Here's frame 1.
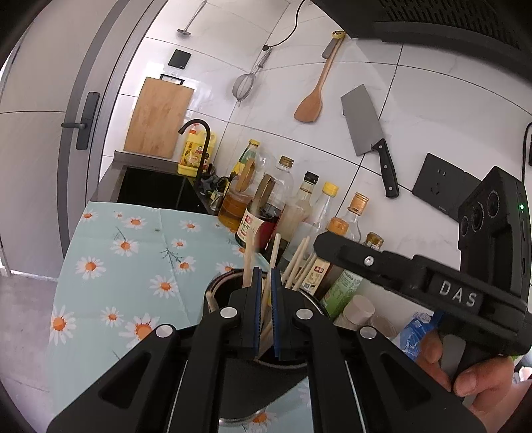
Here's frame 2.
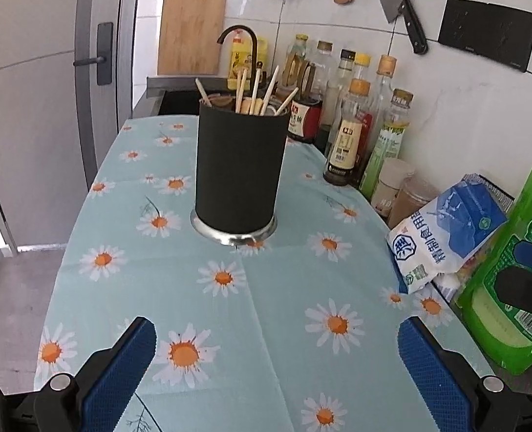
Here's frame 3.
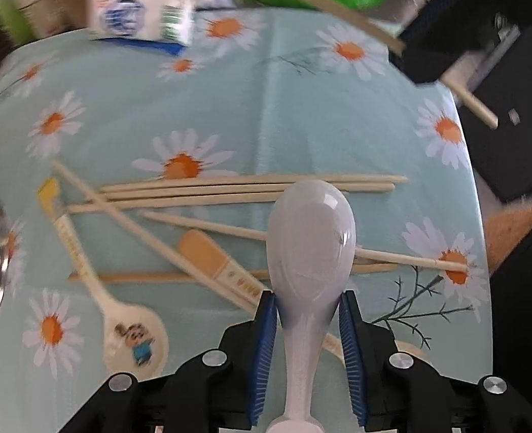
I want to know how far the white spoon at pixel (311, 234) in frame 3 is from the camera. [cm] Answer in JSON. {"value_cm": 10.7}
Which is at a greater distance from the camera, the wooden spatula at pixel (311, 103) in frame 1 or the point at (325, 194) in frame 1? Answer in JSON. {"value": "wooden spatula at pixel (311, 103) in frame 1"}
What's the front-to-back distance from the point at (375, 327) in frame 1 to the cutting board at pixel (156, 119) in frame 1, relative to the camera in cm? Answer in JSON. {"value_cm": 47.1}
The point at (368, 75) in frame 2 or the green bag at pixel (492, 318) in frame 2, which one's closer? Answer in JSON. {"value": "green bag at pixel (492, 318) in frame 2"}
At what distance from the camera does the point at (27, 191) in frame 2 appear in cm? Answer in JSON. {"value_cm": 121.1}
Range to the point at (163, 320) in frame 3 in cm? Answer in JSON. {"value_cm": 14.3}
